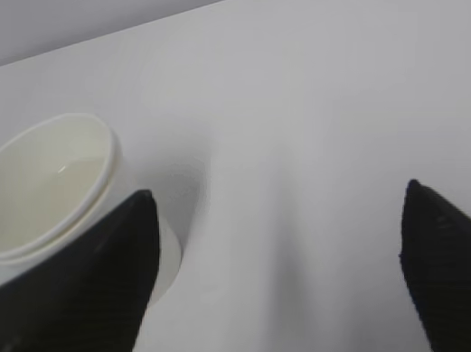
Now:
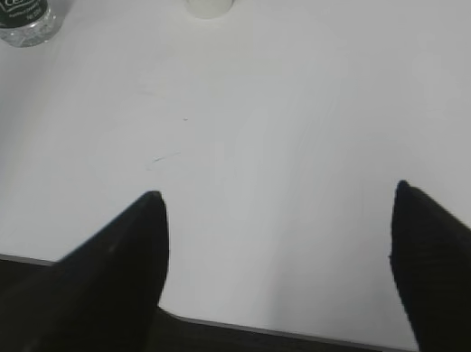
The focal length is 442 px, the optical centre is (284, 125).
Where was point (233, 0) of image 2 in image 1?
[183, 248]
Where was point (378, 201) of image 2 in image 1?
out of view
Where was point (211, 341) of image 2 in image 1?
out of view
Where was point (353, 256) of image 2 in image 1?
out of view
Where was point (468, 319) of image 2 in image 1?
on the gripper
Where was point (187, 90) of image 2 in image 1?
out of view
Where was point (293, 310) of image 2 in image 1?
out of view
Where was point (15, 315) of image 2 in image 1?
on the gripper
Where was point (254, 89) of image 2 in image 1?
out of view
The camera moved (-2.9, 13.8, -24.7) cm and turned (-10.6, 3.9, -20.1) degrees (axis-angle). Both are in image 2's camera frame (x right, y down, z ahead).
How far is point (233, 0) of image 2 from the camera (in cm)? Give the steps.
In image 1: (183, 248)
Lens distortion: small
With the camera's turn undone = (183, 248) rotated by (10.6, -3.9, 20.1) degrees = (132, 120)
Disparity in y = 120 - 0 = 120 px
Pixels from centre = 120 - 125 = -5 px
Depth = (focal length · move down - pixels from centre · move ahead) / disparity = (442 · 13.8 - (-5) · (-24.7)) / 120 = (6099.6 - 123.5) / 120 = 5976.1 / 120 = 49.8 cm
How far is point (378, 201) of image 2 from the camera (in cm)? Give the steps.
In image 1: out of view, so can't triangulate
Depth by eye ≈ 36.0 cm
